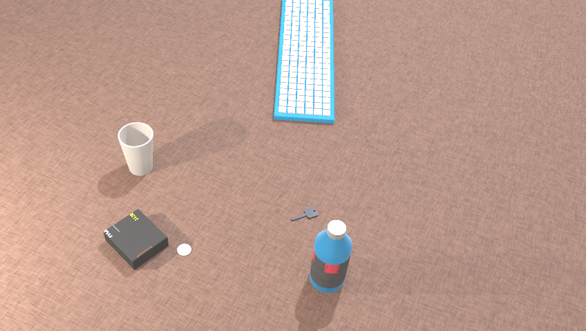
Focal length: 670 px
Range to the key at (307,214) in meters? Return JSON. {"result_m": 1.26}
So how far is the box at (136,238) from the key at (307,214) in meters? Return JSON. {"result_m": 0.32}
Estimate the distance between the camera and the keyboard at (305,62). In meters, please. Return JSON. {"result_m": 1.54}
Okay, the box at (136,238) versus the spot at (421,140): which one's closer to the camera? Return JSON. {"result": "box at (136,238)"}
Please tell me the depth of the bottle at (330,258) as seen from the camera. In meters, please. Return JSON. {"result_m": 1.08}
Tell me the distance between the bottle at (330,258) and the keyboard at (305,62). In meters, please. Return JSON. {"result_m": 0.60}
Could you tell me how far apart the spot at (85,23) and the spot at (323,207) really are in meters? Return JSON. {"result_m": 0.77}
